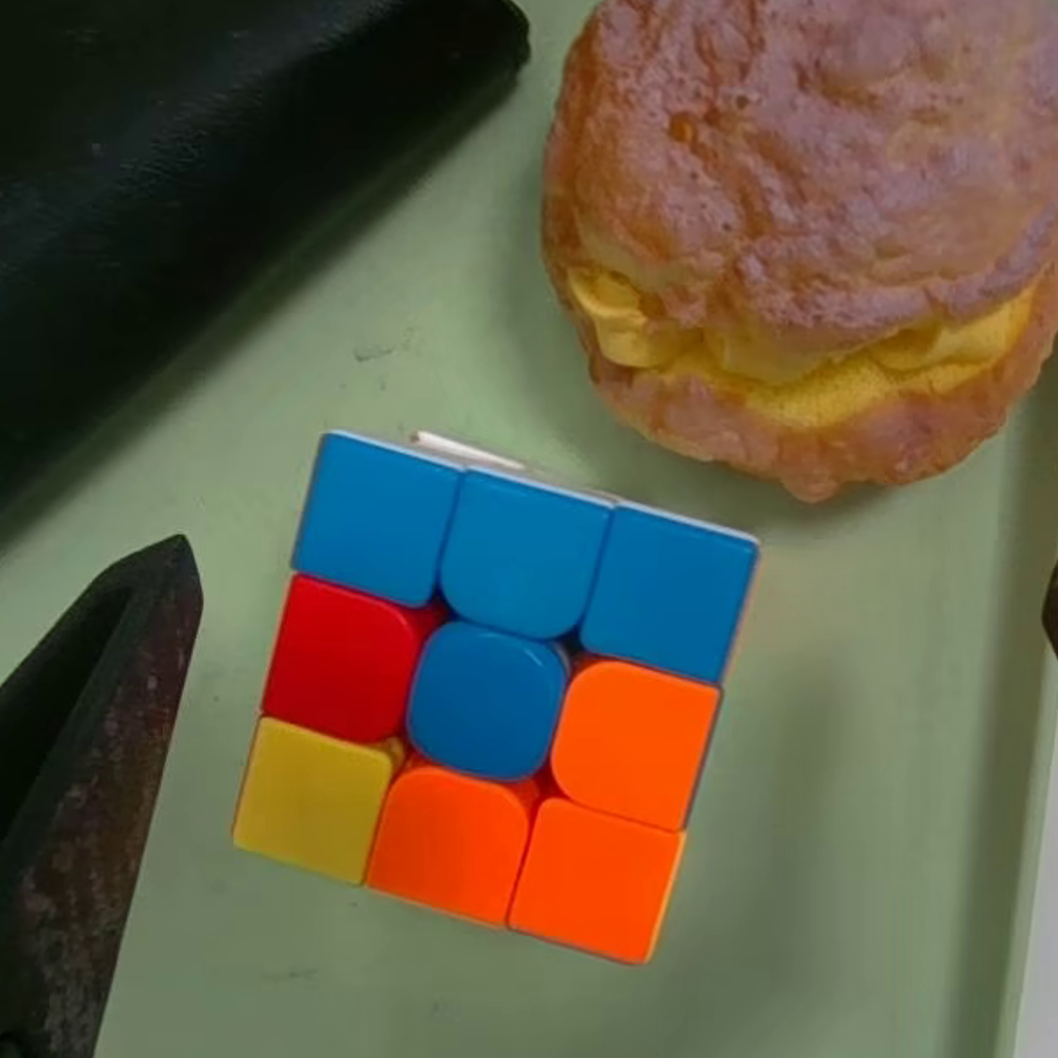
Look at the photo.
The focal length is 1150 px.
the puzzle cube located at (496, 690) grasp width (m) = 0.05
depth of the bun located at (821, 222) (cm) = 13
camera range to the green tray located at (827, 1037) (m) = 0.20
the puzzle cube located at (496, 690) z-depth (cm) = 14
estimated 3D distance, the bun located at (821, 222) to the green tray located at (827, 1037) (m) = 0.14
